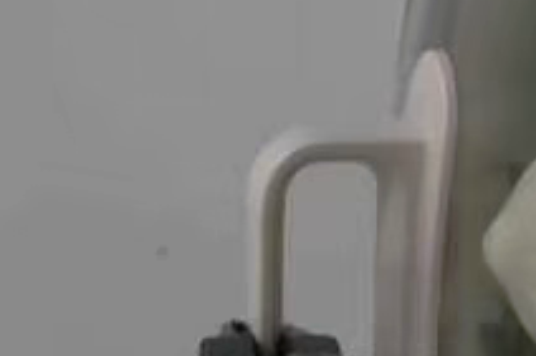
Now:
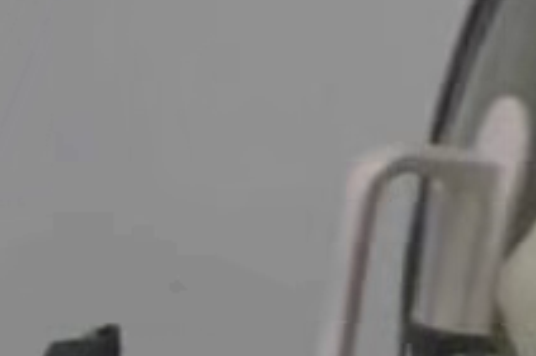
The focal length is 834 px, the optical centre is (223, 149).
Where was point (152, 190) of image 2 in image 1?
[130, 152]
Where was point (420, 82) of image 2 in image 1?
out of view
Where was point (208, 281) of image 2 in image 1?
[201, 241]
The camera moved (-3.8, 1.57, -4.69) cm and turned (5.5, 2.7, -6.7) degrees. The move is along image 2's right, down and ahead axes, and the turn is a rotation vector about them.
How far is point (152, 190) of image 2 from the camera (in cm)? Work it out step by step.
In image 1: (130, 152)
Lens distortion: small
Without the rotation = (130, 152) rotated by (-5.5, -2.7, 6.7) degrees = (85, 219)
Disparity in x = 85 - 152 = -67 px
Pixels from centre = 85 - 223 = -138 px
Depth = (focal length × move right - pixels from centre × move ahead) / disparity = (834 × (-3.8) - (-138) × (-4.69)) / (-67) = (-3169.2 - 647.22) / (-67) = -3816.42 / (-67) = 57.0 cm
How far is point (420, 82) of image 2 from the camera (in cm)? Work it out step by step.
In image 1: out of view, so can't triangulate
Depth by eye ≈ 57.5 cm
